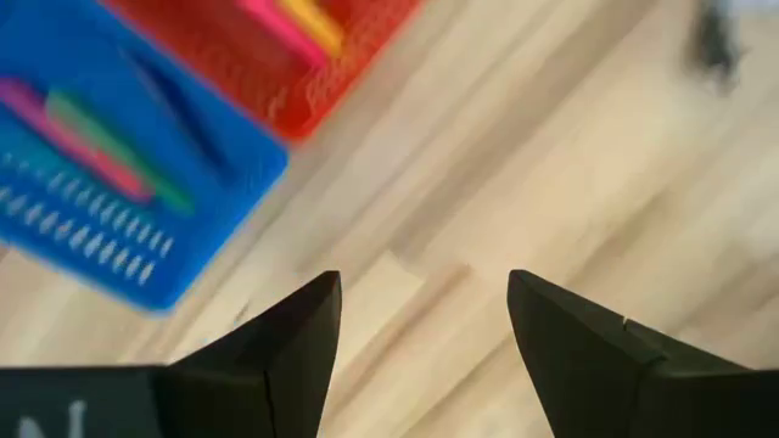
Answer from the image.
Suppose a light puff of air blows the pink marker at (20, 97) slightly toward the camera's left. Do the pink marker at (20, 97) and the yellow marker at (320, 26) end up closer together or further apart?
Answer:
Further apart
Assuming the lens faces north, is the yellow marker at (320, 26) east or west of the green marker at (63, 110)?
Answer:
East
